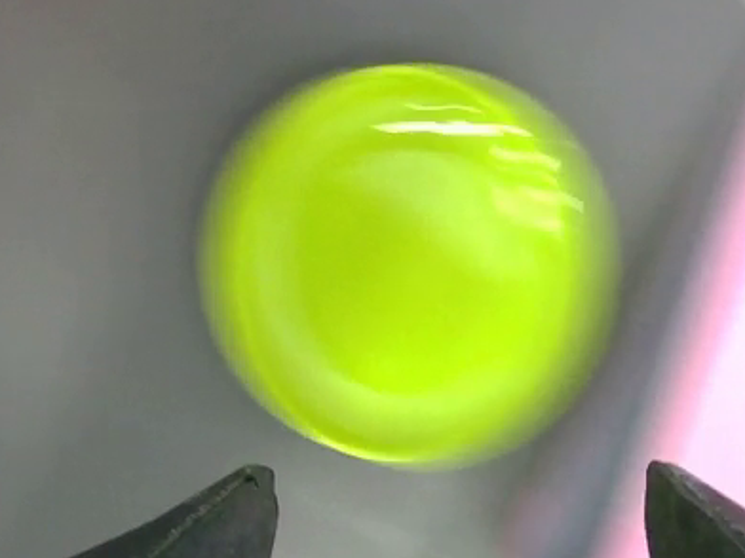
- Please estimate the fingertips' distance from the green plate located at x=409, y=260. Give it in m. Round it. Tell me briefly.
- 0.16 metres, roughly.
